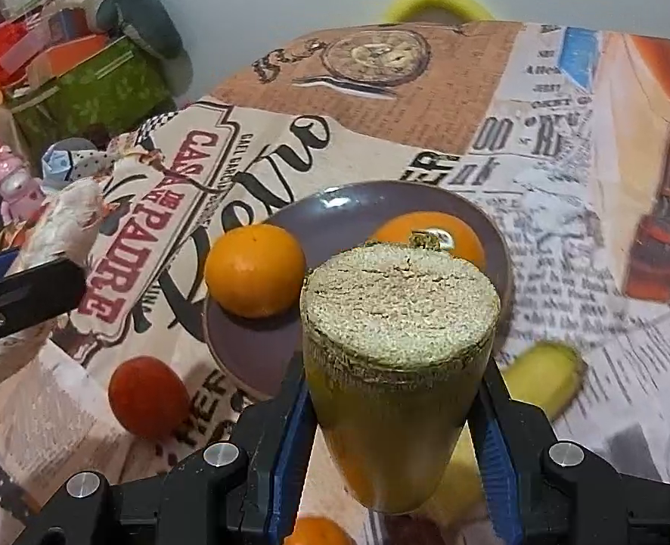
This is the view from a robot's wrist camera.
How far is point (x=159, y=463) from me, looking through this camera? Roughly 24.0 centimetres
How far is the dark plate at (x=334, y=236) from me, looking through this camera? Roughly 33.3 centimetres
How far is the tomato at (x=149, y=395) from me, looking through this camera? Roughly 24.2 centimetres
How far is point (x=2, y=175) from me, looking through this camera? Roughly 78.8 centimetres
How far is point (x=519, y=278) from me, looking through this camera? Roughly 27.6 centimetres
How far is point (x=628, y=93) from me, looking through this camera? Roughly 36.4 centimetres
